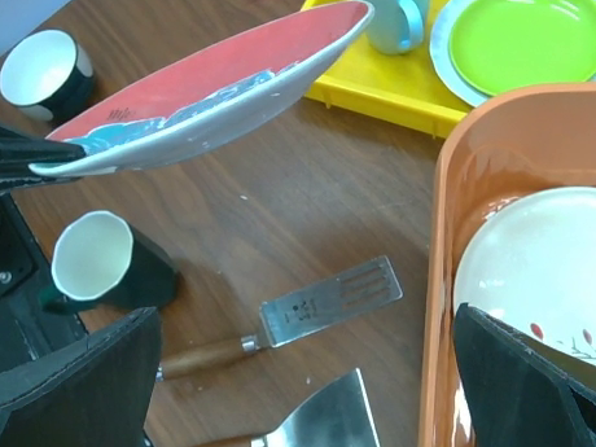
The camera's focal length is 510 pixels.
depth reading for pixel (x=380, y=49):
59cm
depth reading for pixel (x=207, y=248):
56cm
depth reading for pixel (x=391, y=378):
46cm
depth reading for pixel (x=551, y=205):
45cm
depth reading for pixel (x=393, y=127):
56cm
depth reading for pixel (x=468, y=277):
44cm
